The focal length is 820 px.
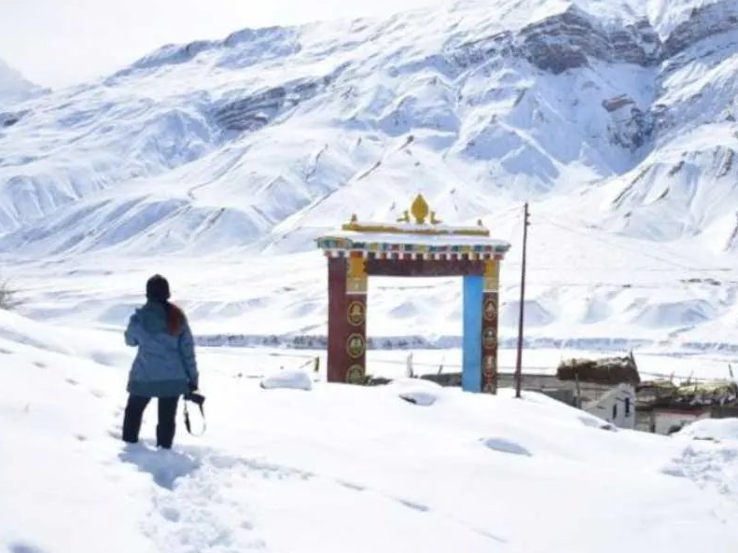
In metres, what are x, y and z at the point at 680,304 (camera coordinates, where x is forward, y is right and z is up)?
(72.39, 27.66, -2.49)

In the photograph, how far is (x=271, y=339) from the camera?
64900 mm

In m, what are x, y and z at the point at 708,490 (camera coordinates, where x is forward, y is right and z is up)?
(8.60, 3.56, -2.25)

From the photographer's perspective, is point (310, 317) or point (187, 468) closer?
point (187, 468)

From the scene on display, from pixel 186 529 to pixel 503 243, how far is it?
16354mm

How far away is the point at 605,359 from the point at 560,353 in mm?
25519

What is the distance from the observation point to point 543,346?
64.1 m

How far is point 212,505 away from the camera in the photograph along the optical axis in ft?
19.1

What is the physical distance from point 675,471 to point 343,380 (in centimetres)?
1128

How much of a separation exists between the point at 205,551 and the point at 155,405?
5362mm

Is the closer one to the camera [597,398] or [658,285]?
[597,398]

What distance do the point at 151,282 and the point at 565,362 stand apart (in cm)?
2921

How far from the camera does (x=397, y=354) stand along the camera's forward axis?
5863cm

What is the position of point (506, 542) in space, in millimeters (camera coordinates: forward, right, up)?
(6063, 1012, -1958)

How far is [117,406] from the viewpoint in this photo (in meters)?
9.14

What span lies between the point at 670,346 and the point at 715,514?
58.5 meters

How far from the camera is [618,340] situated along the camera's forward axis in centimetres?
6577

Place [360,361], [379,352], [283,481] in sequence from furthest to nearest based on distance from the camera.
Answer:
[379,352], [360,361], [283,481]

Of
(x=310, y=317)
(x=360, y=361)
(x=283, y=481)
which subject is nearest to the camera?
(x=283, y=481)

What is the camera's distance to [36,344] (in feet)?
39.2

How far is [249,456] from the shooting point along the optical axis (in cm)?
723

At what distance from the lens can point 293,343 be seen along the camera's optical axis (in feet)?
208

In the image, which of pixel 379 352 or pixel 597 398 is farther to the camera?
pixel 379 352
